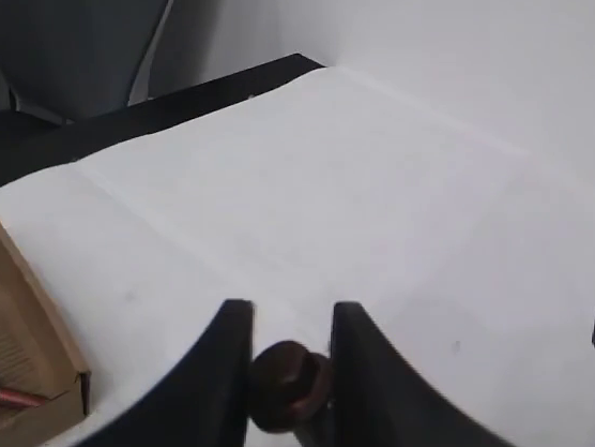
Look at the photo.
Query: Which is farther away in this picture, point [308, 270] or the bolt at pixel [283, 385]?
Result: Point [308, 270].
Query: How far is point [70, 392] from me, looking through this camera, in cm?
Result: 26.9 centimeters.
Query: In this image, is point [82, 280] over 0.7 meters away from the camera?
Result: No.
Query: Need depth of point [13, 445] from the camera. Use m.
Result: 0.260 meters.
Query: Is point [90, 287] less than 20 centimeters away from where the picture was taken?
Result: No.
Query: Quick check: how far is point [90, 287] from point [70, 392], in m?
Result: 0.098 meters.
